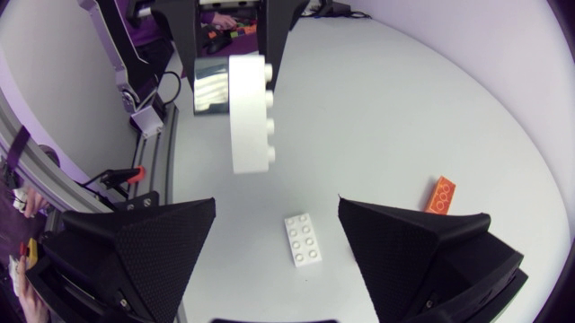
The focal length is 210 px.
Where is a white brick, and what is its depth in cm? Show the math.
Location: (304, 240)
Endpoints: (289, 243), (316, 236)
Size in pixels = sqrt((316 - 289)**2 + (243 - 236)**2) = 28 px
True size ~ 3.4 cm
Distance = focal length * true size / size in pixels = 210 * 3.4 / 28 = 25.5 cm
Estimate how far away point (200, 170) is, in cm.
34.1
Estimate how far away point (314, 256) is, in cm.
22.0
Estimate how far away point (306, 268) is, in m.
0.22
